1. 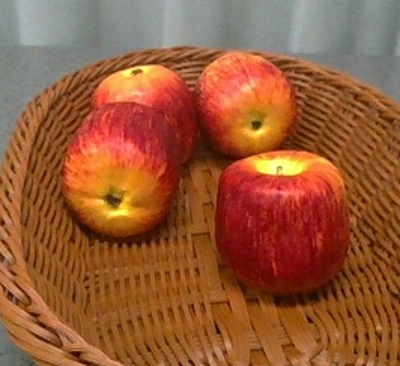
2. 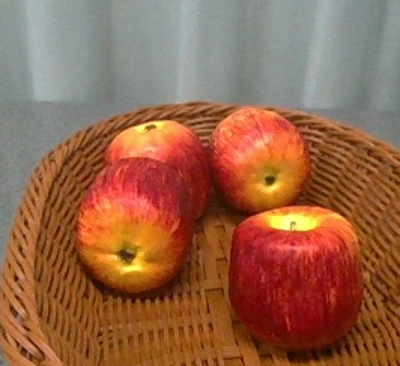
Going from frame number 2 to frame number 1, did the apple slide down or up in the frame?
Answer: up
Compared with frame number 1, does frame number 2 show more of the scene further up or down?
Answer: up
